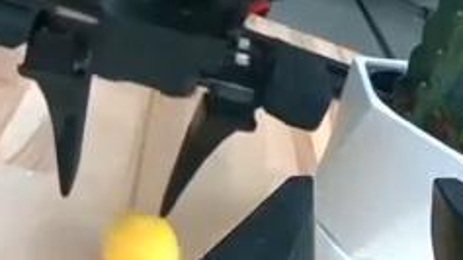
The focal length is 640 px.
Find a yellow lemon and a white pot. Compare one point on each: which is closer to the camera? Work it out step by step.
Yellow lemon: pixel (141, 253), depth ≈ 36.5 cm
White pot: pixel (381, 190), depth ≈ 44.7 cm
Depths: 36.5 < 44.7
Closer: yellow lemon
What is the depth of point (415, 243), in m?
0.468
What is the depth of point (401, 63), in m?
0.512
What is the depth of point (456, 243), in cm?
9.5
